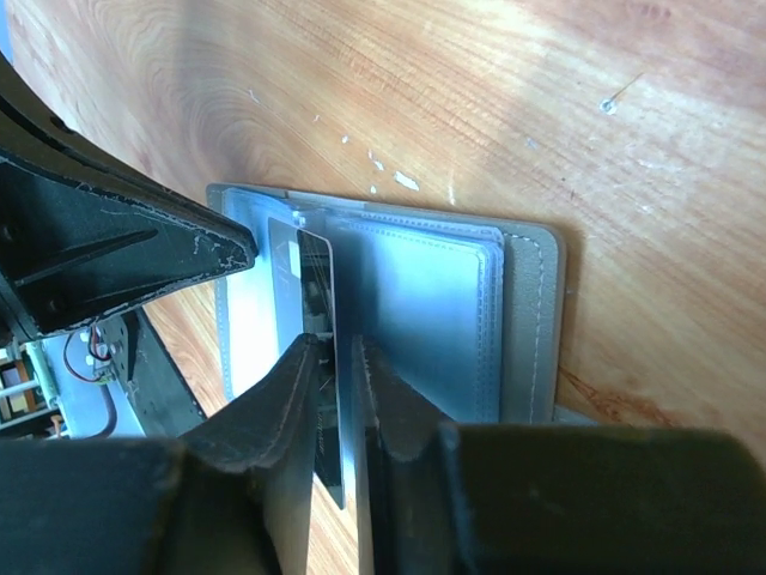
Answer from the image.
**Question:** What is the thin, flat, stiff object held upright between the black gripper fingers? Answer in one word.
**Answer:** Card

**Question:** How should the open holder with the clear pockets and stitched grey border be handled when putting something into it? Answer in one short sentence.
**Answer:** Hold the holder steady and slide the item in gently so the clear pocket doesn't crease or tear.

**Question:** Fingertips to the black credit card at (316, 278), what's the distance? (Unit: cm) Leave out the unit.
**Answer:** 2.2

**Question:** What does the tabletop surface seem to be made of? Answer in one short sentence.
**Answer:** It seems to be made of wood, or a material with a wood-grain finish.

